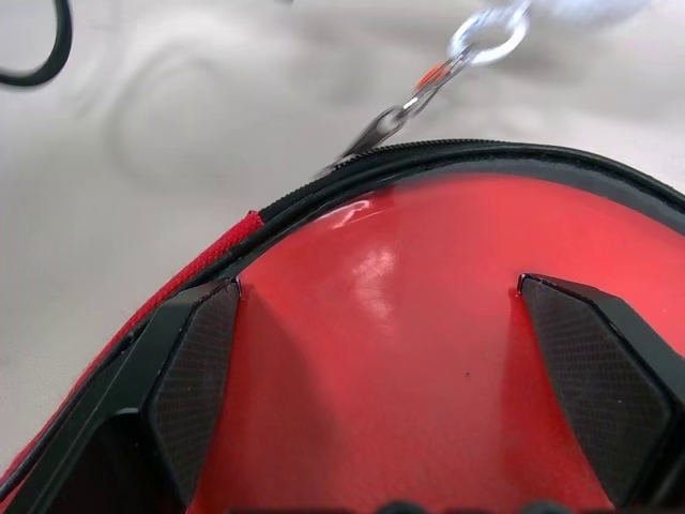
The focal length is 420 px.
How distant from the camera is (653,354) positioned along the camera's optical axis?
0.064m

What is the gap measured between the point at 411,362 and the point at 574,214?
0.059m

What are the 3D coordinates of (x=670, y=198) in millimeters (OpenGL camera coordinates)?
(97, 17, -121)

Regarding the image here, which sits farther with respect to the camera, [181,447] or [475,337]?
[475,337]

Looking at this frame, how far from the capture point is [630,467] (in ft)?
0.220

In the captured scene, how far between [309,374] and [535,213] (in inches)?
2.80

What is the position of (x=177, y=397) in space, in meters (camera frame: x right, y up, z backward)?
(-0.025, -0.022, -0.067)

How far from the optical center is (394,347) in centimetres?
9.8

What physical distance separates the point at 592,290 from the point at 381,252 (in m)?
0.046

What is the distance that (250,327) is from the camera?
0.328ft

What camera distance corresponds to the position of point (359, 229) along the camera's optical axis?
0.108 metres

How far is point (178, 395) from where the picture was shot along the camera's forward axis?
0.067 metres

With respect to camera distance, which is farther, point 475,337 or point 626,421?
point 475,337

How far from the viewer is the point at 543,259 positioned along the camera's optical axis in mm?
107

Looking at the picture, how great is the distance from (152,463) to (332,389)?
41 millimetres

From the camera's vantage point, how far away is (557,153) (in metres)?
0.122

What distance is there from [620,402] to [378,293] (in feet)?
0.171

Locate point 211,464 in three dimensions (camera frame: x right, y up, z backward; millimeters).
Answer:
(-26, -43, -87)

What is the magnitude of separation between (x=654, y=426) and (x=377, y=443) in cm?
4.9

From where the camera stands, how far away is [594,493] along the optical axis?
84mm

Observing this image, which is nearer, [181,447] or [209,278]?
[181,447]
